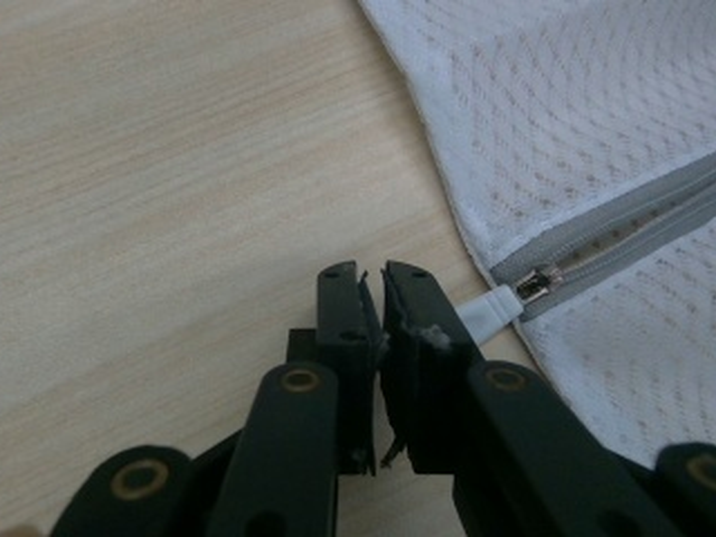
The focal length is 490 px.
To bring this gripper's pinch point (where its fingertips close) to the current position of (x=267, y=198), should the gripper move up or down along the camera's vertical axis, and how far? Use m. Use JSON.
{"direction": "up", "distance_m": 0.025}

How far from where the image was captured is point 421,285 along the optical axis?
8.6 cm

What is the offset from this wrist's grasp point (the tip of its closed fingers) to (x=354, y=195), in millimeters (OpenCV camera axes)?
(-5, -26, 10)

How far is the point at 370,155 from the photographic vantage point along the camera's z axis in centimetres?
12.7

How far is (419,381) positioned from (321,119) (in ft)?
0.263

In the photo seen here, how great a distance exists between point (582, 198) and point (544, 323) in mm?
37

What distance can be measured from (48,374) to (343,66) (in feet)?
0.342

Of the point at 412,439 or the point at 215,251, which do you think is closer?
the point at 412,439

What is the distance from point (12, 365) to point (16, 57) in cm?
7.5

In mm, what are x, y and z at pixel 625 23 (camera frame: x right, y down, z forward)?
(80, -73, 149)

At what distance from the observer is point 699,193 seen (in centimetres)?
14.1

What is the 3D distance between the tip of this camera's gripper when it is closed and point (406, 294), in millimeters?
32

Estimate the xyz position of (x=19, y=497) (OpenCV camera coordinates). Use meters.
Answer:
(-0.070, 0.048, 0.097)

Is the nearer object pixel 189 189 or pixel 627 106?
pixel 189 189

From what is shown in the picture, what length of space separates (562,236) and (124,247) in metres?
0.110

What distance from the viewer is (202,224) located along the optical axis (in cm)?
11.5

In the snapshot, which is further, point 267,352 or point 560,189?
point 560,189

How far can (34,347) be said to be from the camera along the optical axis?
103mm

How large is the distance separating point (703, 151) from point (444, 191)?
0.265ft

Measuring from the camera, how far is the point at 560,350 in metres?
0.124

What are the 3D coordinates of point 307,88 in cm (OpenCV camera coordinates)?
(-1.3, -4.7, 12.7)

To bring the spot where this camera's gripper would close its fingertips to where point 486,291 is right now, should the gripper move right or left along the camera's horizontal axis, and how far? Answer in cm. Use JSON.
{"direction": "right", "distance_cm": 2.8}

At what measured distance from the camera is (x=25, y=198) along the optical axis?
0.108m

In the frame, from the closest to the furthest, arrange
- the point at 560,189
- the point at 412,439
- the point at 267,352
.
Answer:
1. the point at 412,439
2. the point at 267,352
3. the point at 560,189

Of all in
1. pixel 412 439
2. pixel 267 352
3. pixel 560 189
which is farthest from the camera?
pixel 560 189

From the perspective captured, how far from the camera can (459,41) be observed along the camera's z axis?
0.136 m

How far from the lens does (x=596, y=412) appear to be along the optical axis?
0.403 ft
